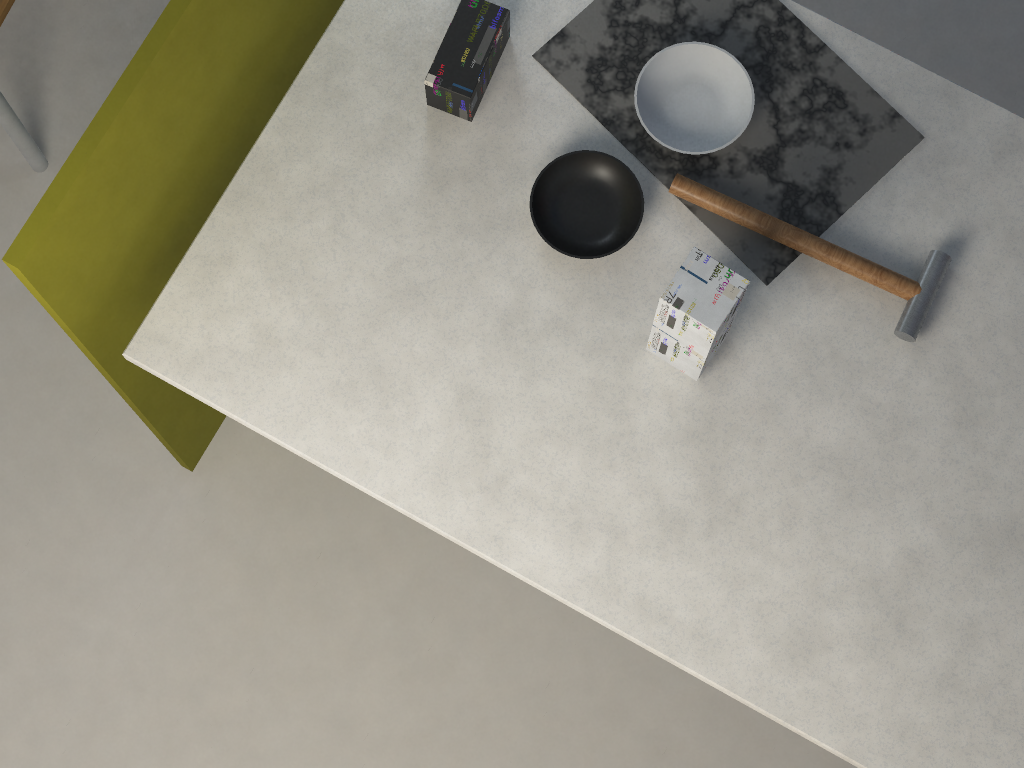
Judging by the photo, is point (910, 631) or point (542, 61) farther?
point (542, 61)

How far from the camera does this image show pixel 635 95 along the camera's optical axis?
2.292m

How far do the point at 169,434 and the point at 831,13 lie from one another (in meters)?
1.322

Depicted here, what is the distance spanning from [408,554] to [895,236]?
1058 mm

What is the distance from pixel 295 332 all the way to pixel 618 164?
43.1cm

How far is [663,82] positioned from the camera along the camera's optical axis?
7.614 feet

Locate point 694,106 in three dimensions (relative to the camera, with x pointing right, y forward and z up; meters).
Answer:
(0.221, 2.317, 0.335)

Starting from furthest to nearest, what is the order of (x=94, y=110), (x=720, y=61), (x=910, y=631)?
(x=94, y=110) → (x=720, y=61) → (x=910, y=631)

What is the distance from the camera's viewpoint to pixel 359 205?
2294 millimetres

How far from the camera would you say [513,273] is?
2.274 metres

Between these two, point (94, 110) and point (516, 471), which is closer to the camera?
point (516, 471)

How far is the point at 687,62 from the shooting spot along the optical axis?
2321 millimetres

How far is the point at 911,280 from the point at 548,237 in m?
0.428

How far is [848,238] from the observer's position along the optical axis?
2.284m

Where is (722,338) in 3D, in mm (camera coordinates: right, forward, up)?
(242, 2202, 52)

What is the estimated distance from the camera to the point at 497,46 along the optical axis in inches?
90.01

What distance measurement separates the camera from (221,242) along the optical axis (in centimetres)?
228.3
